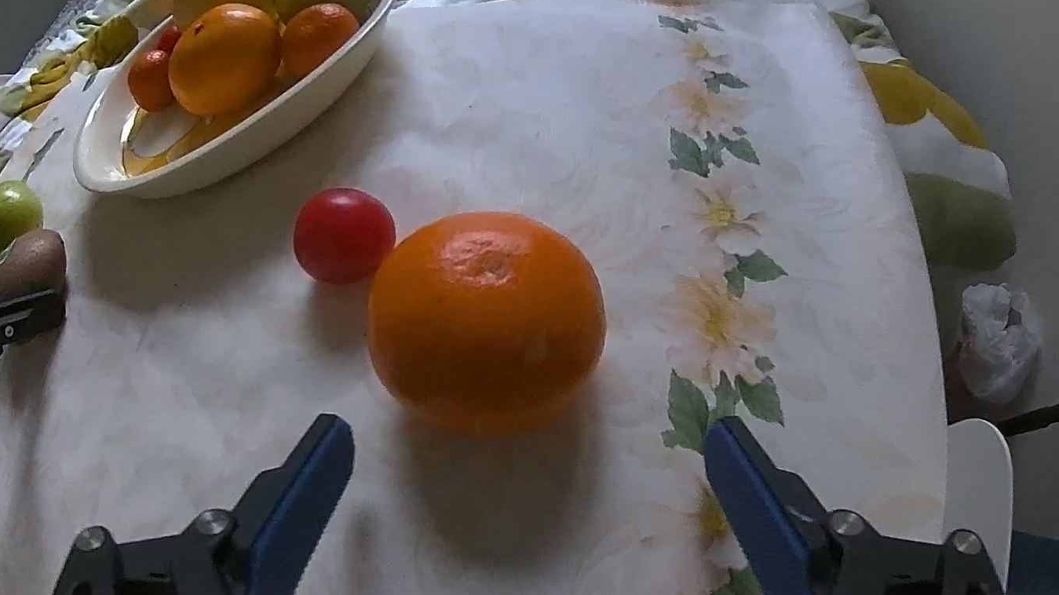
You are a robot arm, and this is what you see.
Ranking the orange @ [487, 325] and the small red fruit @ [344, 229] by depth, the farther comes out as the small red fruit.
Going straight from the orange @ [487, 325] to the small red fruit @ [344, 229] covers six centimetres.
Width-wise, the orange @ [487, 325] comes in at six centimetres.
